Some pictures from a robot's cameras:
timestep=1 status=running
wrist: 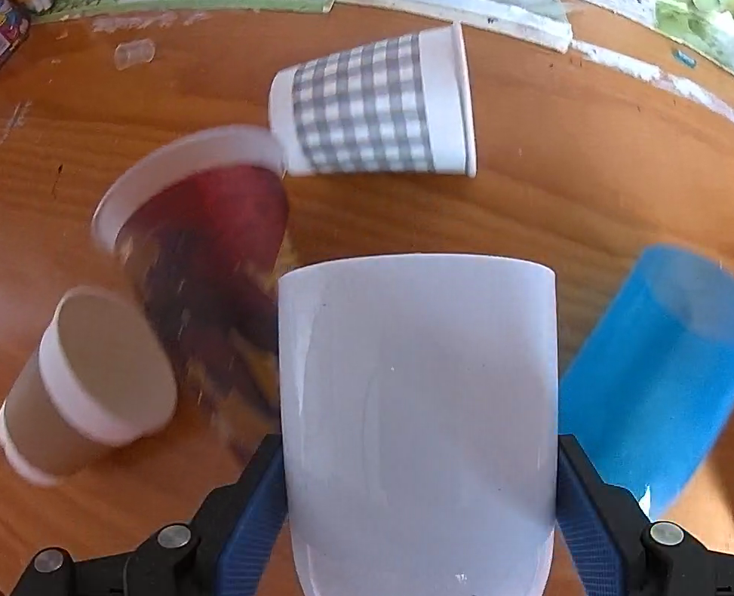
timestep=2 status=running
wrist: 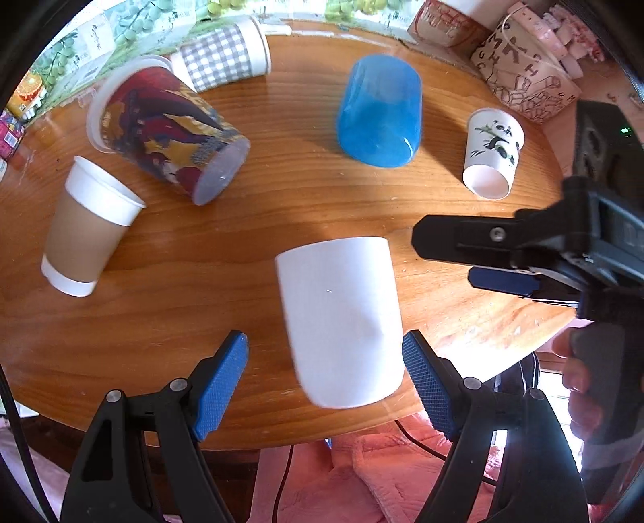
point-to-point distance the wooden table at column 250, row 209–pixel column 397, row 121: 12.6 cm
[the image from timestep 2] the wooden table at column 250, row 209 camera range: 17.1 cm
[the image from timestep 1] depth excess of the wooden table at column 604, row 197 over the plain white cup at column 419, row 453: 12.8 cm
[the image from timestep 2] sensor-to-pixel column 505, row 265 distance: 6.6 cm
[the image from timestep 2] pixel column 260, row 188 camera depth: 17.5 cm
